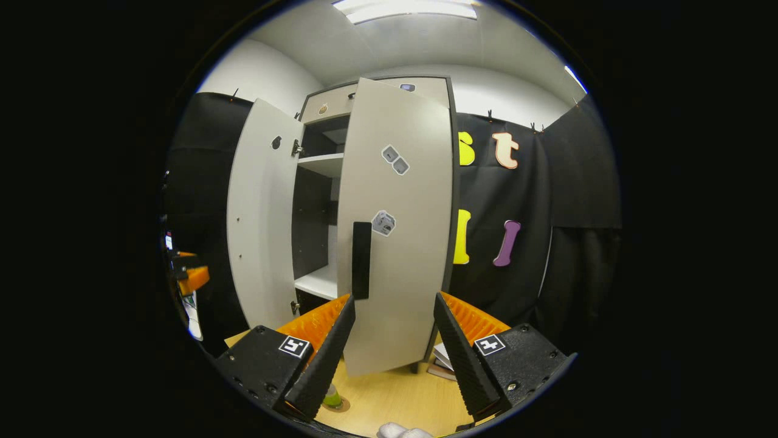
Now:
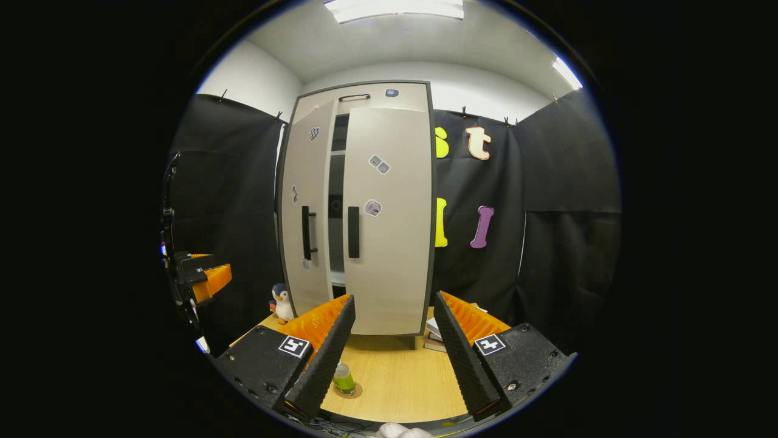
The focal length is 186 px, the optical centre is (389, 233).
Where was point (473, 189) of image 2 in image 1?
[500, 201]
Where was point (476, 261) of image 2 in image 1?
[498, 280]
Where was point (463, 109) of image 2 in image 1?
[489, 113]
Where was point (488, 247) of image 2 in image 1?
[511, 265]
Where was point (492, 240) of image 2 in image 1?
[516, 258]
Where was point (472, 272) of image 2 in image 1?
[492, 292]
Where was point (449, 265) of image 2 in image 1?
[469, 284]
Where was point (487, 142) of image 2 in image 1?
[514, 149]
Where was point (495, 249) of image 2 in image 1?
[518, 267]
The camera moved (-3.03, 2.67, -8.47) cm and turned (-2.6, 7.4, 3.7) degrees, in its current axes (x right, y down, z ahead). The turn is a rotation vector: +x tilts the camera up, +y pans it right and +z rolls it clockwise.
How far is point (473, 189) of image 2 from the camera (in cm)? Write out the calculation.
Match in image 1: (500, 201)
Lens distortion: too large to triangulate
Depth by eye ≈ 97.4 cm
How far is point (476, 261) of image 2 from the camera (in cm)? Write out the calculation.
Match in image 1: (498, 280)
Lens distortion: too large to triangulate
Depth by eye ≈ 105.3 cm
